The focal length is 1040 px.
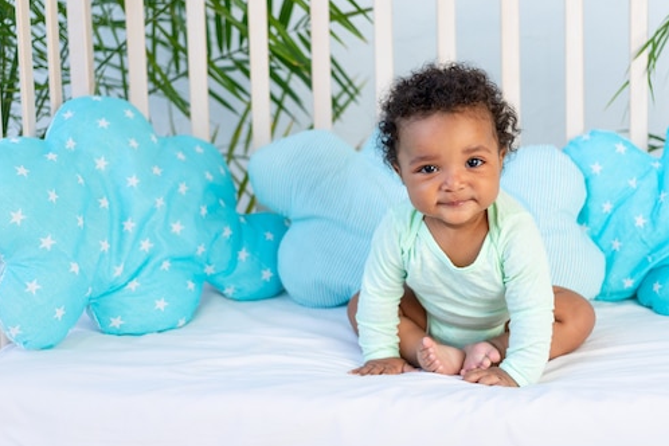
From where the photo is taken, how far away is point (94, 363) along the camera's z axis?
1290 mm

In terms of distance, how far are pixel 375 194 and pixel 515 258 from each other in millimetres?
437

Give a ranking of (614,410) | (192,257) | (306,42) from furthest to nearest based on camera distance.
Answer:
(306,42), (192,257), (614,410)

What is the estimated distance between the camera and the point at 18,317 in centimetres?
135

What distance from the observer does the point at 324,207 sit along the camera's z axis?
1667 mm

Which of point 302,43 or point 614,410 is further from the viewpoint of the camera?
point 302,43

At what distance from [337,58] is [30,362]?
1278 mm

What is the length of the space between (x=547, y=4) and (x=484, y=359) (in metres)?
1.27

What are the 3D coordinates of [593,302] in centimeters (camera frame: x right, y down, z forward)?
(41, 13, 162)

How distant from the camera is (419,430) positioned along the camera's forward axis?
1.11 meters

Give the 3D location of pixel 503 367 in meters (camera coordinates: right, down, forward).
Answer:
(0.20, 0.17, 1.22)

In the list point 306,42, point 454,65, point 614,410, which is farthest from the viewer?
point 306,42

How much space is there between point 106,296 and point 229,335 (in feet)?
0.65

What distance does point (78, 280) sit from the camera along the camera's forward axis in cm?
143

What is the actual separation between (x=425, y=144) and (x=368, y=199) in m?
0.44

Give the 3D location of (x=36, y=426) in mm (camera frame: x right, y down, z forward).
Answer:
(-337, 230, 1189)

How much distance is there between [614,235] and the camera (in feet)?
5.33

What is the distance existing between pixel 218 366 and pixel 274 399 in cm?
16

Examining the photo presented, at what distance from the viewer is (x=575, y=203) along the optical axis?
5.34ft

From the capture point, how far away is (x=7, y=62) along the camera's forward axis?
7.46 ft

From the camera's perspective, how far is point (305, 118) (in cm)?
248

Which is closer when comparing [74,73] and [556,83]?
[74,73]
